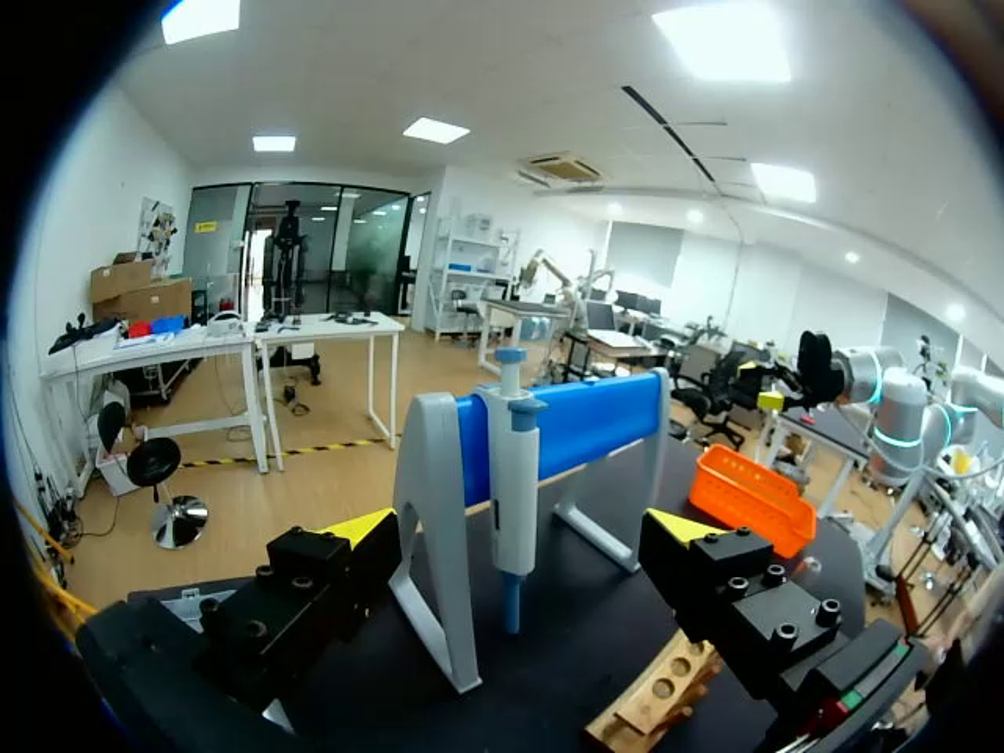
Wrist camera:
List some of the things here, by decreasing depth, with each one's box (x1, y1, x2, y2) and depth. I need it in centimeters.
1. black office chair: [450, 289, 480, 347]; 433.6 cm
2. white table: [478, 300, 569, 375]; 306.3 cm
3. black office chair: [673, 351, 745, 450]; 214.9 cm
4. white table: [254, 312, 405, 471]; 137.1 cm
5. orange plastic basket: [690, 446, 816, 558]; 49.6 cm
6. blue and gray stand: [391, 348, 670, 693]; 19.1 cm

